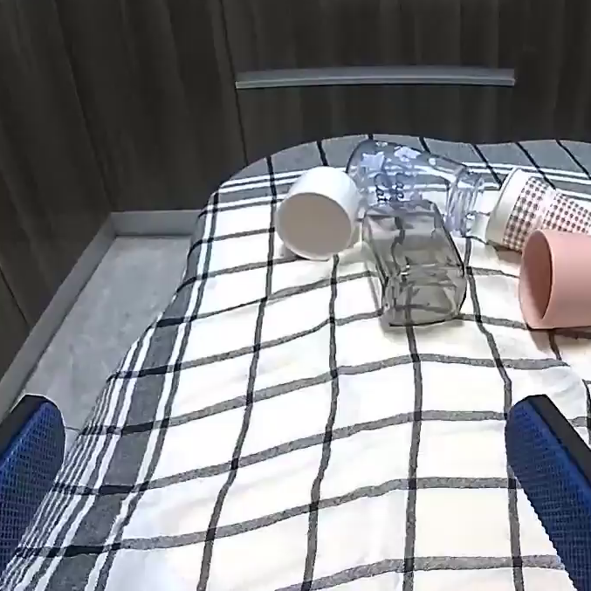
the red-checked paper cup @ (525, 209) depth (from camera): 0.414 m.
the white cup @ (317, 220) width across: 0.067 m.
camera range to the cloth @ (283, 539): 0.267 m.
